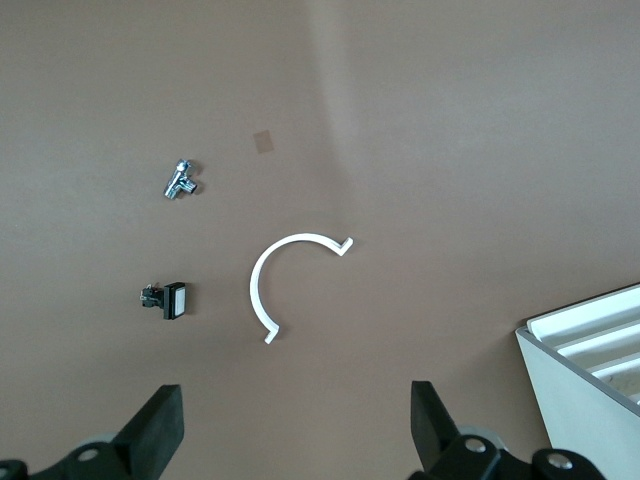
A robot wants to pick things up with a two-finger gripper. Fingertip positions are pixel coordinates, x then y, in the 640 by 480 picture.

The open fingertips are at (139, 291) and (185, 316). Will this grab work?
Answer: Yes

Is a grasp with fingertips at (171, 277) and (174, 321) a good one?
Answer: Yes

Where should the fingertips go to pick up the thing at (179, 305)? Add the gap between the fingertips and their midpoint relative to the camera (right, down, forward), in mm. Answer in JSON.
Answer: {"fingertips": [[168, 321], [175, 275]], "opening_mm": 73, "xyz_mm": [-228, 82, 583]}

